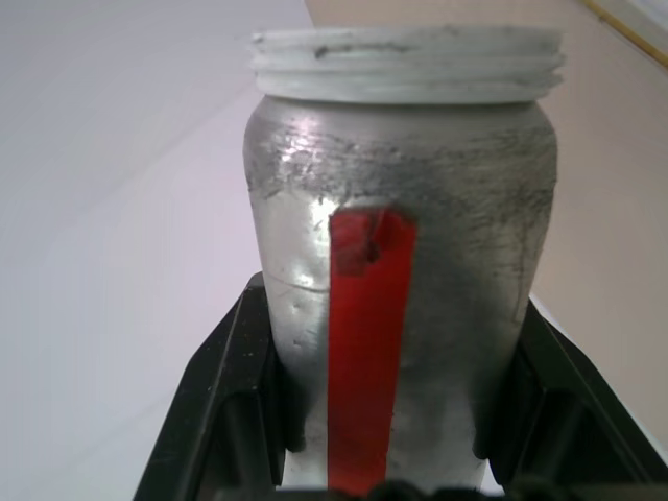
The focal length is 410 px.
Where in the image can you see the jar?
[402,240]

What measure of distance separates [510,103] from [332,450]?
59mm

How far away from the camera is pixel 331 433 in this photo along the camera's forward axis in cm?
6.5

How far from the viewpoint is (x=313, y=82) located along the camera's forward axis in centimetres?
5.4

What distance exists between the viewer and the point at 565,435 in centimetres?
6.0

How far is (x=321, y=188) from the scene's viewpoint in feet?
0.178

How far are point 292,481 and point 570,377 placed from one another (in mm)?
51

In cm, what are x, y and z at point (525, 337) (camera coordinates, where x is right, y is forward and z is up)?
(3.1, 6.7, -1.4)

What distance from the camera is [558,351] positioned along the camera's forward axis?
65 mm

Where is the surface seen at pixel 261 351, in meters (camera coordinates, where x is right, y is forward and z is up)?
(-0.011, 0.063, -0.015)

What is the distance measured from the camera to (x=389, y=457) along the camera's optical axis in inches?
2.64

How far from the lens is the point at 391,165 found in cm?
5.2

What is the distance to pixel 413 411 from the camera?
0.062m

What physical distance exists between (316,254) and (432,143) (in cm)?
2.1
